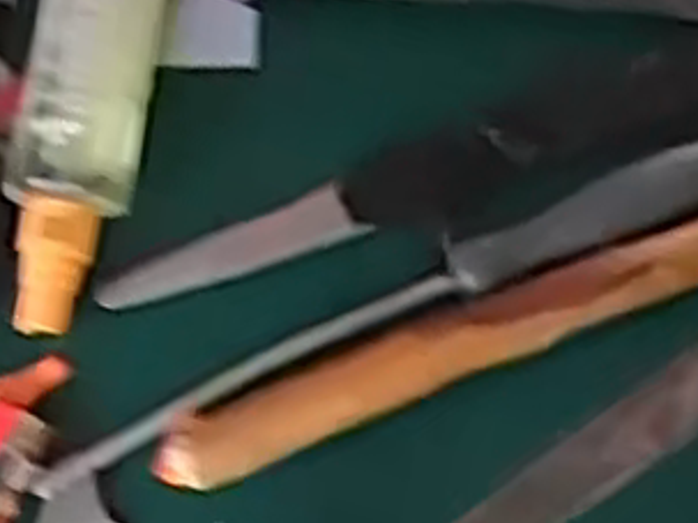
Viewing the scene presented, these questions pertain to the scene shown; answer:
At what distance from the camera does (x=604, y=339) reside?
50.3 cm

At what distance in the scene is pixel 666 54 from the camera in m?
0.546

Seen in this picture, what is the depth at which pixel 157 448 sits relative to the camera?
19.39 inches

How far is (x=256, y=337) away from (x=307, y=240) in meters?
0.036

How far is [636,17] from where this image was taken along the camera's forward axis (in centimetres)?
54.5

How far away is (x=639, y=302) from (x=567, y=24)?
0.352ft

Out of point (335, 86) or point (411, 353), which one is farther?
point (335, 86)

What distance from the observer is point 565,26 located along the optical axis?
547 mm

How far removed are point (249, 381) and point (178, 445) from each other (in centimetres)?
3.1

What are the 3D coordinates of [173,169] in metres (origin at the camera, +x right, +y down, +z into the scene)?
(-0.059, -0.031, 0.534)

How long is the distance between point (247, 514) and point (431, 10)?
0.185 meters

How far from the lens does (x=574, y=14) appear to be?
0.547 metres

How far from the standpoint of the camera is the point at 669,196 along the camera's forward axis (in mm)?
513

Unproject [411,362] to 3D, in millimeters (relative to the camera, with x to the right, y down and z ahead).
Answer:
(20, 32, 495)

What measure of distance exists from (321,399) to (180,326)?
5.9cm

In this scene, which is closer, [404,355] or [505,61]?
[404,355]

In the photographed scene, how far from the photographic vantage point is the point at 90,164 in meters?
0.521

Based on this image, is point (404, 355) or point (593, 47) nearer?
point (404, 355)

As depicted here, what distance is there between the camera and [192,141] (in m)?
0.537

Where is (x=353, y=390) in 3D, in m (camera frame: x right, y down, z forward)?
(0.001, 0.040, 0.493)
